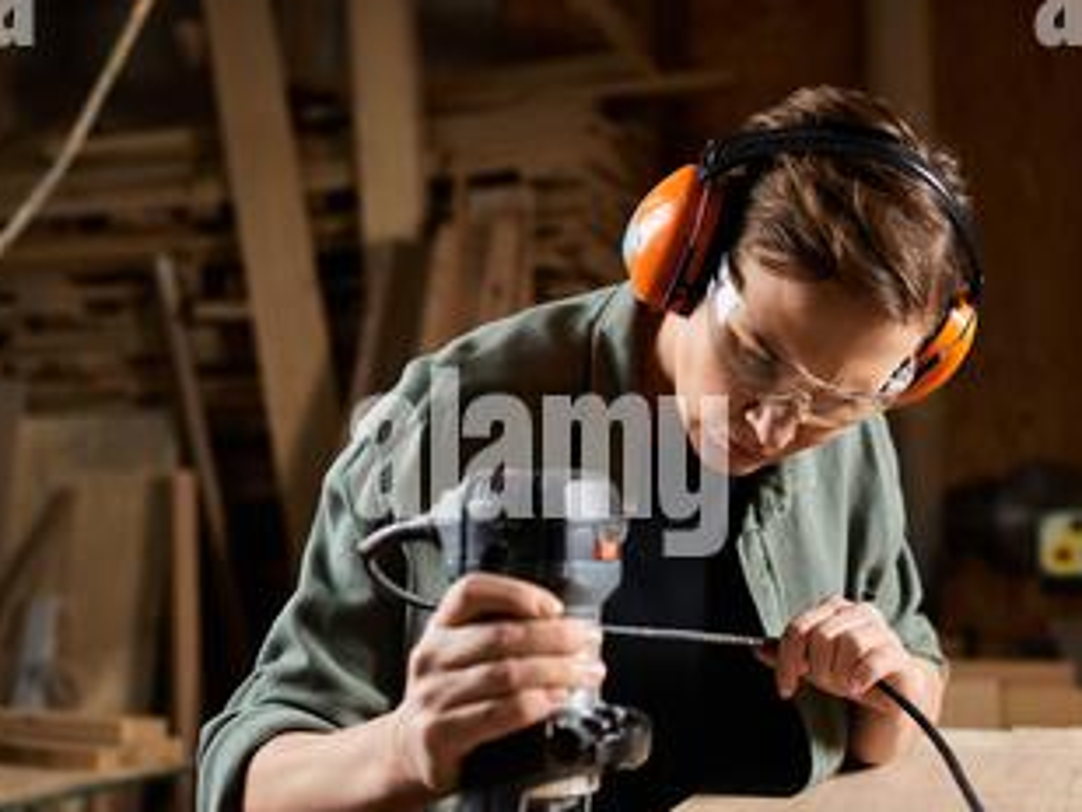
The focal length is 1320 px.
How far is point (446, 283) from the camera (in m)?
3.283
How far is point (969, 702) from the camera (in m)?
2.332
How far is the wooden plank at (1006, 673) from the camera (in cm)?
281.6
